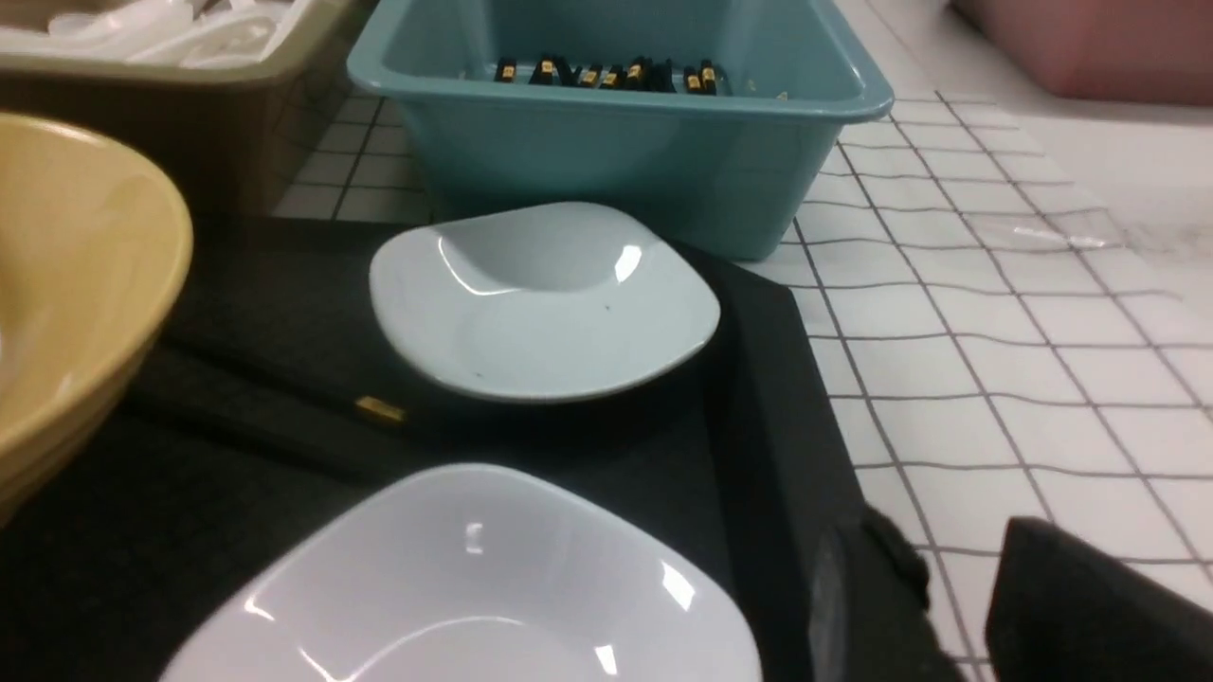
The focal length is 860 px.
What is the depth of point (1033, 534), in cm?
10.1
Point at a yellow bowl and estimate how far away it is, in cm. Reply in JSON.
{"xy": [95, 216], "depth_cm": 28.7}
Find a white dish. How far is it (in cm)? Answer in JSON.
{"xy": [541, 304], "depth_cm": 37.7}
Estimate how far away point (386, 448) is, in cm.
30.8
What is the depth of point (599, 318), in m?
0.37
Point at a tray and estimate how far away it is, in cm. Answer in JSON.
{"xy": [709, 456], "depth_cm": 31.8}
